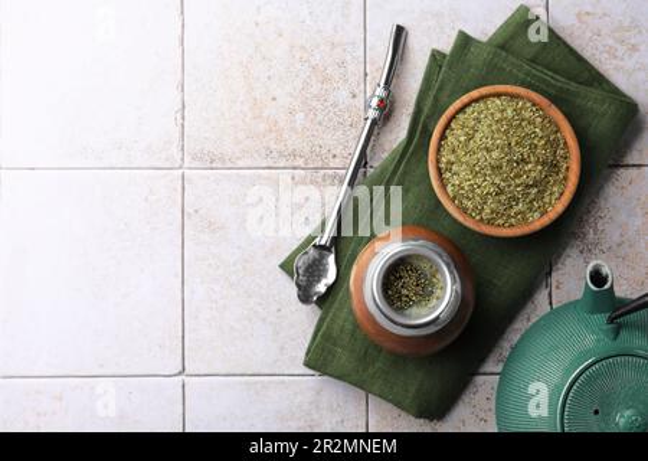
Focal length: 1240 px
Determine the physical width of the folded green napkin at (483, 251). Round it. 5 inches
Let's figure out how wide the wooden bowl is. Round it. 4 inches
How far do you reckon the folded green napkin at (483, 251) is from the wooden bowl at (565, 133)? Round it. 4 inches
